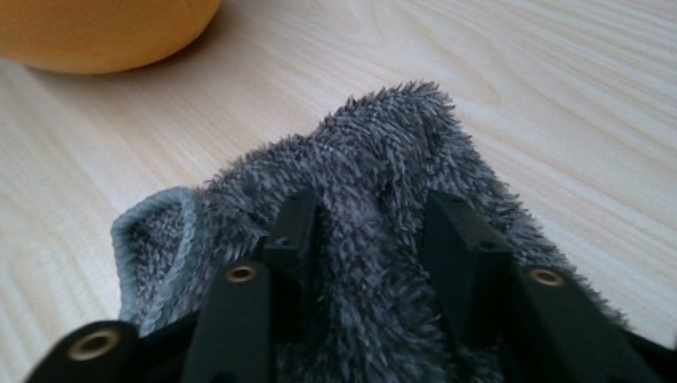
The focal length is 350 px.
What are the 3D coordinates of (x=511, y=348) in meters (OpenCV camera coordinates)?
(0.032, 0.028, 0.063)

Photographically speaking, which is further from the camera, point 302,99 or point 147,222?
point 302,99

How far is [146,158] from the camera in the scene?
14.0 centimetres

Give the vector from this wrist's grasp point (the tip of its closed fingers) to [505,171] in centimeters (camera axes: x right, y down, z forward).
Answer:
(5.1, -1.6, 1.1)

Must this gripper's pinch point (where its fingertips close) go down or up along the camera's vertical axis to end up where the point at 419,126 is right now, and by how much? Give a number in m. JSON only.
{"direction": "up", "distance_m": 0.026}

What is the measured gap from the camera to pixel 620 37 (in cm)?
14.6

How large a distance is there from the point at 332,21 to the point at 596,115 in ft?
0.39

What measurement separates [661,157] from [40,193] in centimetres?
23.3

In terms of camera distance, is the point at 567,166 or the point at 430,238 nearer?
the point at 430,238

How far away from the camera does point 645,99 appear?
0.13 meters

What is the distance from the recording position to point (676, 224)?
0.362 feet

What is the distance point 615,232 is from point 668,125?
0.167 ft

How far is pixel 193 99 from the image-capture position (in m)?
0.15

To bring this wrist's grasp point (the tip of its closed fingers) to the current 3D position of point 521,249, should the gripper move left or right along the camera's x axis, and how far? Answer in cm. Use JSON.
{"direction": "right", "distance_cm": 3.7}

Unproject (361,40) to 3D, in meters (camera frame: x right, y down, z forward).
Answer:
(0.011, -0.070, 0.159)

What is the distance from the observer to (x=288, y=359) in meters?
0.07

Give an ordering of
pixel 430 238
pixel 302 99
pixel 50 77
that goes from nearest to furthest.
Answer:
1. pixel 430 238
2. pixel 302 99
3. pixel 50 77

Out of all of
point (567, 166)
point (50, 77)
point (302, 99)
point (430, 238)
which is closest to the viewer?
point (430, 238)

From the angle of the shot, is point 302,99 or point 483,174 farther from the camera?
point 302,99

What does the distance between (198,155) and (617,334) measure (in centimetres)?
13.6

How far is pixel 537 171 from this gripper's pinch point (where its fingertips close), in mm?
65

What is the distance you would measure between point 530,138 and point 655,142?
0.138ft

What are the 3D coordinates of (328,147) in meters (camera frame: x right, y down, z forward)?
(-0.002, -0.012, 0.092)

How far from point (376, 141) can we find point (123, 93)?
131mm

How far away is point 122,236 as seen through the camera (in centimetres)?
10.4

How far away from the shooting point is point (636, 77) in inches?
5.38

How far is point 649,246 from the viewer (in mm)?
108
